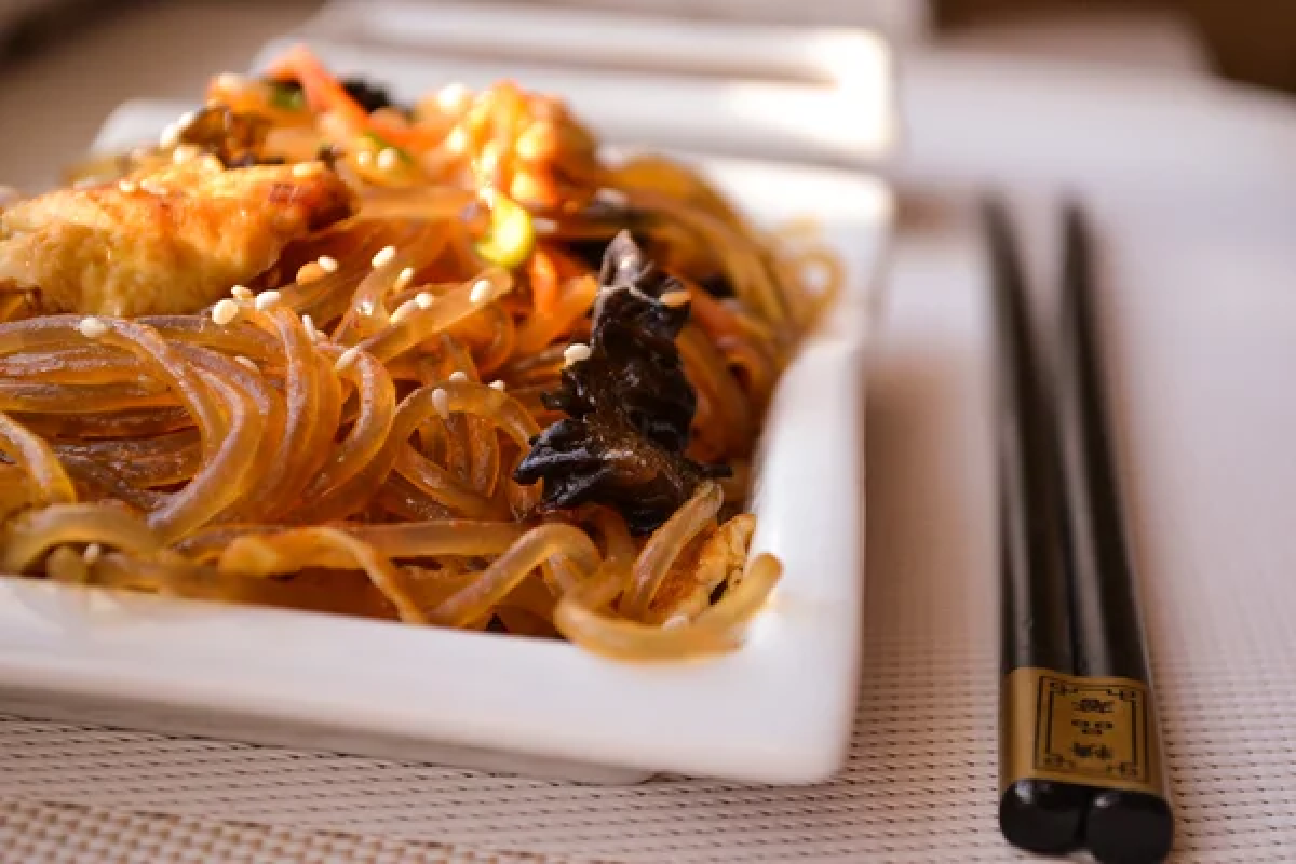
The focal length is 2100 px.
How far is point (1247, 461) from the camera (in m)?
0.32
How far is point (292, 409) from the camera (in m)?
0.24
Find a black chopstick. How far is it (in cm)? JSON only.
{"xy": [1029, 564], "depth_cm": 26.6}
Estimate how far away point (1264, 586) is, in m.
0.28
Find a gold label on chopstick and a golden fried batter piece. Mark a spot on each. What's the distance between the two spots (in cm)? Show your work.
Gold label on chopstick: at (1078, 731), depth: about 22.9 cm
Golden fried batter piece: at (703, 569), depth: about 23.6 cm
Difference in the image plane: about 4.4 cm
Depth difference = 23.6 - 22.9 = 0.7 cm
Total distance = sqrt(difference in the image plane^2 + depth difference^2) = sqrt(4.4^2 + 0.7^2) = 4.5 cm
